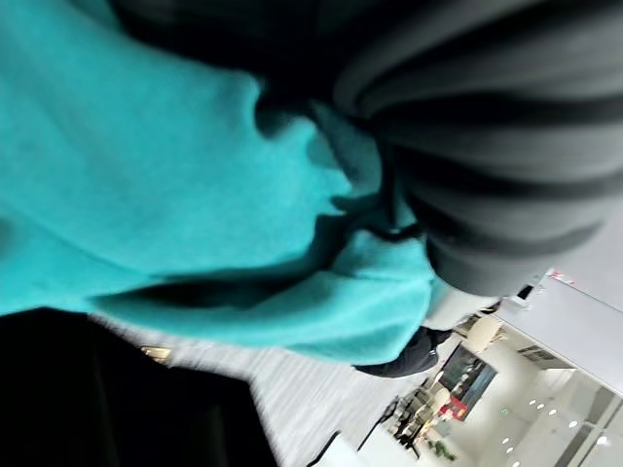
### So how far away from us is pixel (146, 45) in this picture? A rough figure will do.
About 0.07 m.

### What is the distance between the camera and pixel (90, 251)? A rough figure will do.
Depth: 0.08 m.

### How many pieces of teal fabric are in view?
Just one

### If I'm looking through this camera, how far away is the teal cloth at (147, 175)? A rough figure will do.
The depth is 0.07 m.

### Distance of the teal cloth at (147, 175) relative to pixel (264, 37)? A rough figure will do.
Around 0.05 m, point to point.

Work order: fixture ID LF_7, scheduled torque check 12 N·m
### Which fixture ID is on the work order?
The fixture ID is LF_7.

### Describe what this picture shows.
A tilted close-up of a ribbed dark gripper part against bunched teal fabric, with a bright indoor room with a grey floor in the lower right background.

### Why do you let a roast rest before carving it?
Resting lets the juices settle back into the meat so less runs out when you cut it.

